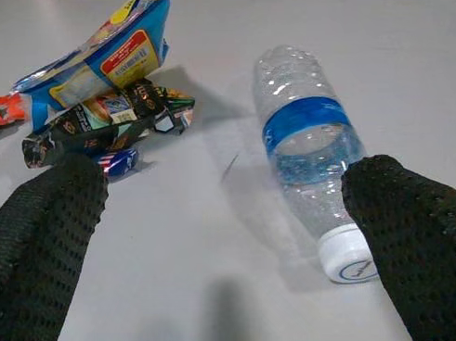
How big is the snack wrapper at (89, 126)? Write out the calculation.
Physical size ≈ 13.3 cm
Edge pixels: (22, 146), (190, 97)
Size in the image = √((190 - 22)² + (146 - 97)²) = 175 px
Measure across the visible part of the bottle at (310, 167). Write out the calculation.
Physical size ≈ 5.0 cm
Edge pixels: (279, 181), (362, 146)
Size in the image = √((362 - 279)² + (181 - 146)²) = 90 px
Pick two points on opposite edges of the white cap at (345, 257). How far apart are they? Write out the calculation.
Physical size ≈ 2.6 cm
Edge pixels: (335, 229), (354, 282)
Size in the image = √((354 - 335)² + (282 - 229)²) = 56 px
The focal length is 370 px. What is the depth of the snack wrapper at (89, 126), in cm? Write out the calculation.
Distance = focal length × physical size / size in the image = 370 × 13.3 / 175 = 28.1 cm
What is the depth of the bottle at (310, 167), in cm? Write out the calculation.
Distance = focal length × physical size / size in the image = 370 × 5.0 / 90 = 20.6 cm
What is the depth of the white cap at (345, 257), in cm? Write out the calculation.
Distance = focal length × physical size / size in the image = 370 × 2.6 / 56 = 17.2 cm
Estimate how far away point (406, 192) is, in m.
0.076
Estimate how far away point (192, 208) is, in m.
0.222
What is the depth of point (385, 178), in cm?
8.4
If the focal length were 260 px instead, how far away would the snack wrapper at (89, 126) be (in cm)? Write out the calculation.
Distance = focal length × physical size / size in the image = 260 × 13.3 / 175 = 19.8 cm
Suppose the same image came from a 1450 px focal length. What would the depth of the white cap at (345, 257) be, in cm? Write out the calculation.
Distance = focal length × physical size / size in the image = 1450 × 2.6 / 56 = 67.3 cm
